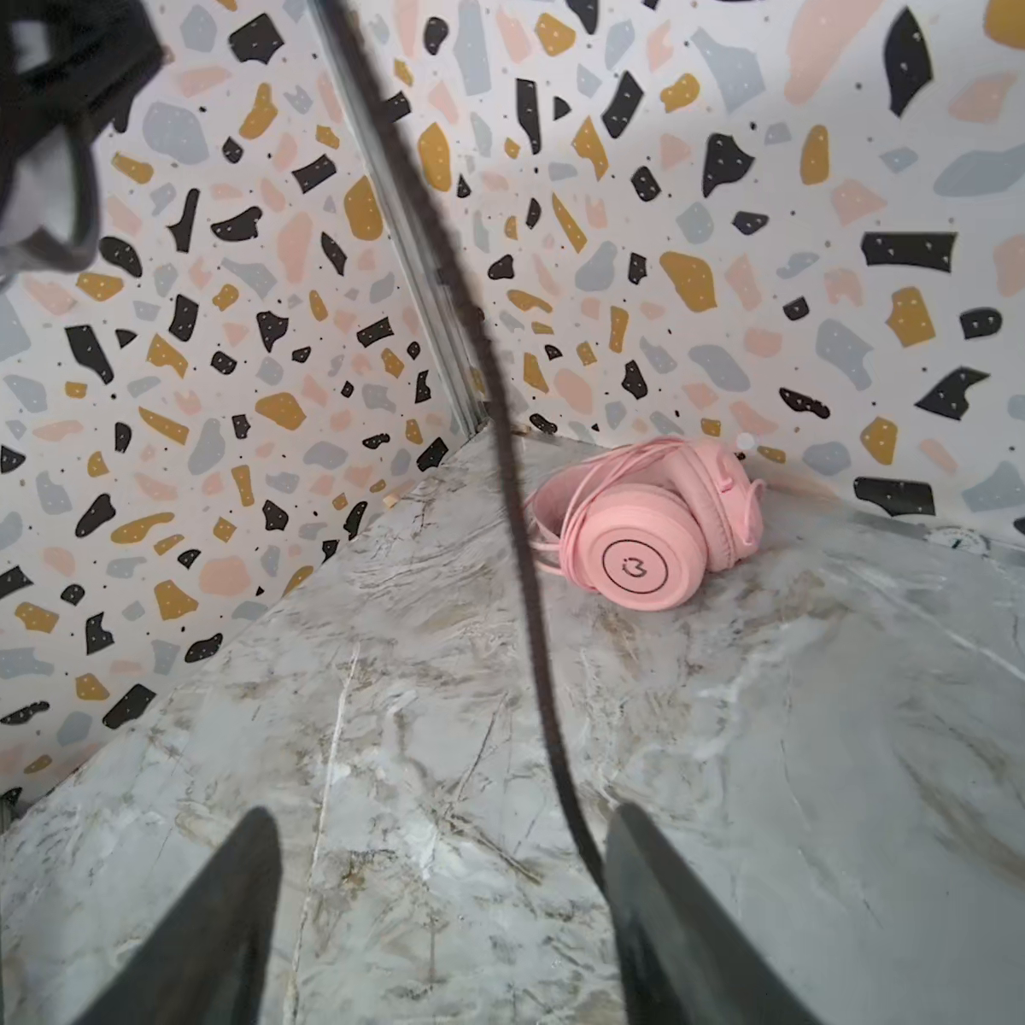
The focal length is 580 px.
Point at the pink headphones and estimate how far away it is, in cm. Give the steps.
Location: (647, 518)
Opposite edges: (629, 447), (673, 606)
Apparent size = sqrt((673 - 629)^2 + (606 - 447)^2) = 165 px
Actual size: about 13.6 cm
Distance = focal length * actual size / apparent size = 580 * 13.6 / 165 = 47.8 cm
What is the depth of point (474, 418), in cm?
87.5
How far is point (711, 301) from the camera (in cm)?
51.2
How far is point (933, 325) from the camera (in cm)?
40.1
